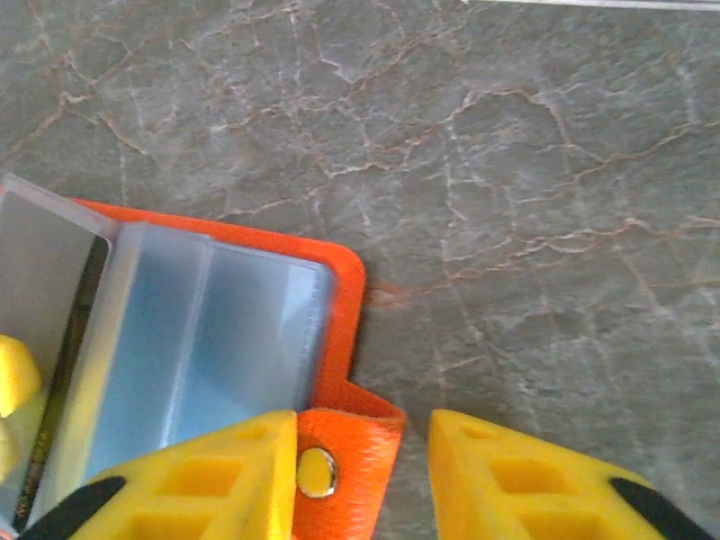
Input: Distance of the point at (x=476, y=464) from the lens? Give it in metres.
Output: 0.068 m
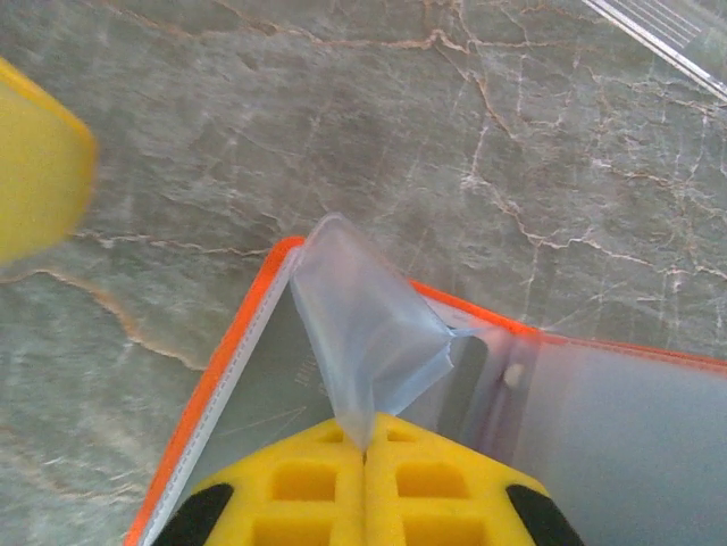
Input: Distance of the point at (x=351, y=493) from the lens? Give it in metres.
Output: 0.062 m
